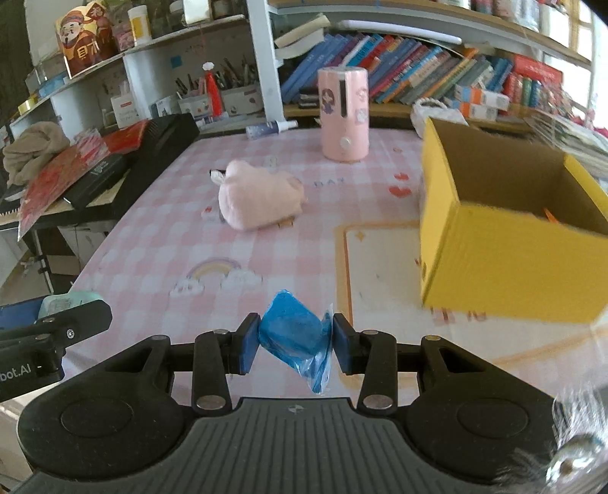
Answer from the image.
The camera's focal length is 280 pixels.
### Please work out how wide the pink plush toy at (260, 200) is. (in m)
0.075 m

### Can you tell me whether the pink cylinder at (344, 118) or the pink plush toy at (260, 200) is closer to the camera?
the pink plush toy

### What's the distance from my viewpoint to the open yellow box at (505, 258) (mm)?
170 mm

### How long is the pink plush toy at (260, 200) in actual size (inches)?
4.1 in

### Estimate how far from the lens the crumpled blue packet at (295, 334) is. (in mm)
124 mm

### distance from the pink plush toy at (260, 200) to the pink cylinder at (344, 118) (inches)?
8.6 in

